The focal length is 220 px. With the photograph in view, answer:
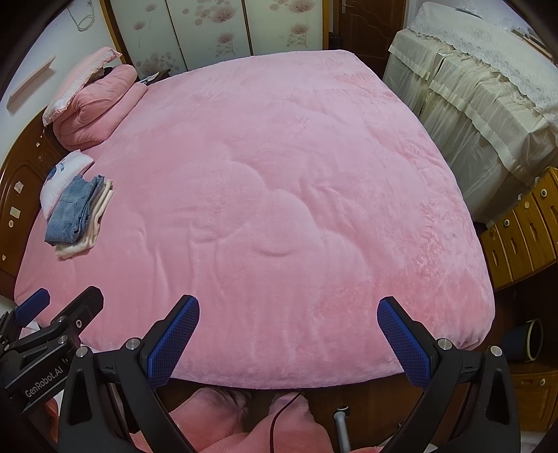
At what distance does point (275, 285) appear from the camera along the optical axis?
424 mm

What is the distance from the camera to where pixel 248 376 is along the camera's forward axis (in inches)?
14.17

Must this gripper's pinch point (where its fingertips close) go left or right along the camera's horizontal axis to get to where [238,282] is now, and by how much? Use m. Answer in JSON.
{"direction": "left", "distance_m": 0.085}

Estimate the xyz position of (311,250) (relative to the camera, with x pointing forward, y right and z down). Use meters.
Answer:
(0.452, 0.069, 0.038)

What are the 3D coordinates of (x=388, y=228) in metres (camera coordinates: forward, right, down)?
(0.461, 0.259, -0.009)

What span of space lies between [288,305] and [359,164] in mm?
423

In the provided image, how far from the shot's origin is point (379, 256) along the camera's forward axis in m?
0.43

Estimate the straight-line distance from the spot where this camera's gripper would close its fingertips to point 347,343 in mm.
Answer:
325

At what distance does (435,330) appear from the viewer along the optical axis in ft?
1.16

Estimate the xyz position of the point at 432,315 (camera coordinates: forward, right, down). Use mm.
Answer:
(369, 352, 192)

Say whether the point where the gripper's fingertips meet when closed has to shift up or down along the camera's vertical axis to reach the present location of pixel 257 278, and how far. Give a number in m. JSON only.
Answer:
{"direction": "down", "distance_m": 0.059}

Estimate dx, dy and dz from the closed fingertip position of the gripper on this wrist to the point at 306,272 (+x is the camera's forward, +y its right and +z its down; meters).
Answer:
(0.302, 0.054, 0.046)

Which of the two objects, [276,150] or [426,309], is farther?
[276,150]

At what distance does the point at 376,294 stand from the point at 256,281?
251 mm

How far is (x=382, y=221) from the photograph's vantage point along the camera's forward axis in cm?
47.0

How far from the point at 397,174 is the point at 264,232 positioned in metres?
0.41

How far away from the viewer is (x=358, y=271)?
0.42 m

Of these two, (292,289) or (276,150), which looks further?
(276,150)

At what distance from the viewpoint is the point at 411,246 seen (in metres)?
0.44

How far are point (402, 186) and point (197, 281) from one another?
577mm

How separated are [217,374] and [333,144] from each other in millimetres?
676

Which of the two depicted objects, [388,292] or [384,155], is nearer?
[388,292]

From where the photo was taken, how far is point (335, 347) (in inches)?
14.30

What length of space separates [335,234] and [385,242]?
11.9 centimetres

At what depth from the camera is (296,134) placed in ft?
2.03
